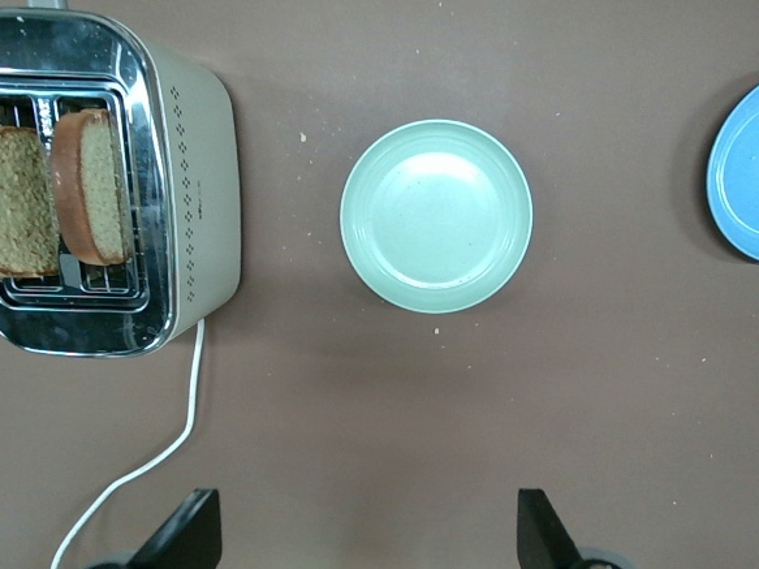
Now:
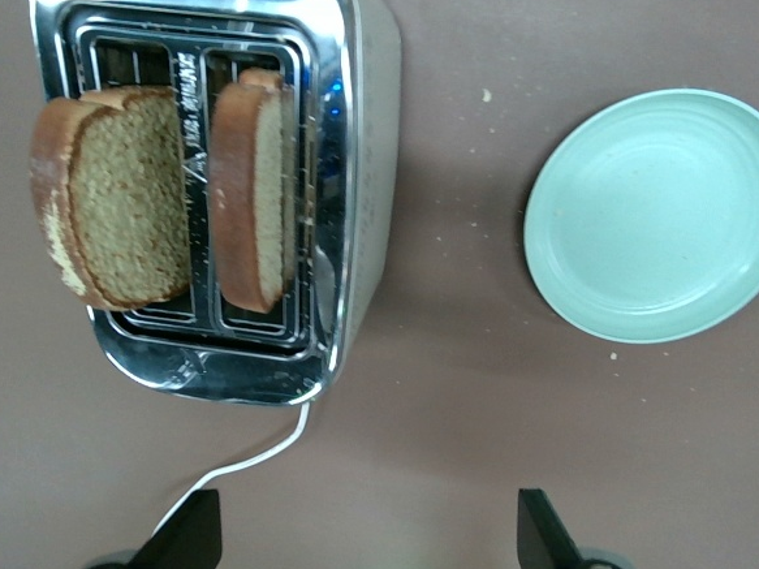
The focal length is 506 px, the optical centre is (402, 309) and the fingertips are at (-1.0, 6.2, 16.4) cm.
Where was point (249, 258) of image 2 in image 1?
[83, 219]
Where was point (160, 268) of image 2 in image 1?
[34, 252]
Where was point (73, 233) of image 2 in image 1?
out of view
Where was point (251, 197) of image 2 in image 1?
[80, 177]
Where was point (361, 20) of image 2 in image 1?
[158, 73]
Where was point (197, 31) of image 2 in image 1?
[51, 86]
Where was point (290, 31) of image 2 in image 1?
[113, 83]
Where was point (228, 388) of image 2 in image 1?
[91, 341]
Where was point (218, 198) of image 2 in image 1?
[56, 178]
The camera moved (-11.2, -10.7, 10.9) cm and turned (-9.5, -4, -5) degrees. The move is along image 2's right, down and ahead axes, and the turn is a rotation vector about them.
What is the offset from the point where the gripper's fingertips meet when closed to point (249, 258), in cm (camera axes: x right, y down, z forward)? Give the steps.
Same point in image 1: (83, 219)
Lens distortion: small
Corrected for the turn = (83, 219) rotated by (9.5, 4, 5) degrees = (129, 108)
Parallax in y = 108 - 258 = -150 px
Pixels from centre = 108 - 309 = -201 px
Depth = (focal length × move down - pixels from centre × move ahead) / parallax = (506 × (-10.7) - (-201) × 10.9) / (-150) = (-5414.2 - (-2190.9)) / (-150) = -3223.3 / (-150) = 21.5 cm
Right of the camera = (x - centre x) × depth / focal length = (249 - 402) × 21.5 / 506 = -6.5 cm
Down from the camera = (y - centre y) × depth / focal length = (258 - 309) × 21.5 / 506 = -2.2 cm
Offset = (right, down, depth) - fingertips = (-6.5, -2.2, 21.5) - (-1.0, 6.2, 16.4) = (-5.5, -8.4, 5.1) cm
Between the fingers? no
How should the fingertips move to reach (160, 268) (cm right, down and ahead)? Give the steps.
Same point in image 1: (34, 252)
Lens distortion: small
Corrected for the turn = (34, 252) rotated by (9.5, 4, 5) degrees = (83, 139)
Parallax in y = 139 - 268 = -129 px
Pixels from centre = 139 - 309 = -170 px
Depth = (focal length × move down - pixels from centre × move ahead) / parallax = (506 × (-10.7) - (-170) × 10.9) / (-129) = (-5414.2 - (-1853)) / (-129) = -3561.2 / (-129) = 27.6 cm
Right of the camera = (x - centre x) × depth / focal length = (160 - 402) × 27.6 / 506 = -13.2 cm
Down from the camera = (y - centre y) × depth / focal length = (268 - 309) × 27.6 / 506 = -2.2 cm
Offset = (right, down, depth) - fingertips = (-13.2, -2.2, 27.6) - (-1.0, 6.2, 16.4) = (-12.2, -8.4, 11.2) cm
Between the fingers? no
